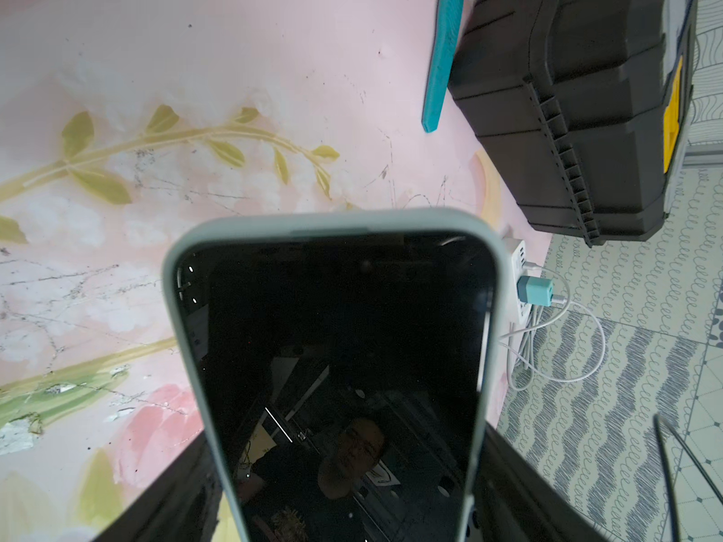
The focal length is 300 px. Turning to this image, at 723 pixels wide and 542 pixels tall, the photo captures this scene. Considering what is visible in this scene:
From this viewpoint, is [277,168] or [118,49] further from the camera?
[277,168]

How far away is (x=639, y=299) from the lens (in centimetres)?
64.5

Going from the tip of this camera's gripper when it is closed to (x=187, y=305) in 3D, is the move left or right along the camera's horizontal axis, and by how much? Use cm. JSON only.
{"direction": "left", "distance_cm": 3.4}

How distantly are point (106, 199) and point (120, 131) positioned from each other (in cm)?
3.9

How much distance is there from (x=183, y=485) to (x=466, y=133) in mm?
449

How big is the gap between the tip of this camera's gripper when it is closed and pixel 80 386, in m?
0.192

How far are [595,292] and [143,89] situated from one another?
84.3cm

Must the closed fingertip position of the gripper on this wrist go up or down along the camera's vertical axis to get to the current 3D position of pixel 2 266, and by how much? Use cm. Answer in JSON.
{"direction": "up", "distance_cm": 5.0}

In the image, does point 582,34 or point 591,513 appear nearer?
point 582,34

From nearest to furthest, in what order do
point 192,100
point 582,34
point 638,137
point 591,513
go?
point 192,100
point 582,34
point 638,137
point 591,513

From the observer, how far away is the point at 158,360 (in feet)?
0.685

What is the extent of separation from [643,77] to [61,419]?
51.0 cm

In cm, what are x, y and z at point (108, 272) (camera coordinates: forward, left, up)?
(18.2, 15.8, -0.1)

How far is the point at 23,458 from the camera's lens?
17.0 cm

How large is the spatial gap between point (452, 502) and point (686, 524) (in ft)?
2.410

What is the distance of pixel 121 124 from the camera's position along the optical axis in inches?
6.82

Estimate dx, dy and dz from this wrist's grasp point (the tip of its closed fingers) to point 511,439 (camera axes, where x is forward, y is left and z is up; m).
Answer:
(0.631, -0.349, -0.315)

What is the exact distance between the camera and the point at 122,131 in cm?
17.4

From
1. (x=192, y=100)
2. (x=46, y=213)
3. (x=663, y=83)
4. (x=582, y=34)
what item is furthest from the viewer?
(x=663, y=83)

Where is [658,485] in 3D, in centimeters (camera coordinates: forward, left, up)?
(56.2, -51.3, -34.9)

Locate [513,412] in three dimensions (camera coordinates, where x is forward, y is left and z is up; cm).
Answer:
(74.0, -35.4, -31.1)

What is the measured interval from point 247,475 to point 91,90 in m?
0.207

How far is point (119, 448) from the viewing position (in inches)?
7.98

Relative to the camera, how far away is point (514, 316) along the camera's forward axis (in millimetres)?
583

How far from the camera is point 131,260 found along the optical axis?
0.188 meters

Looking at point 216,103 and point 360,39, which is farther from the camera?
point 360,39

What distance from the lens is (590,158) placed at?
1.238 ft
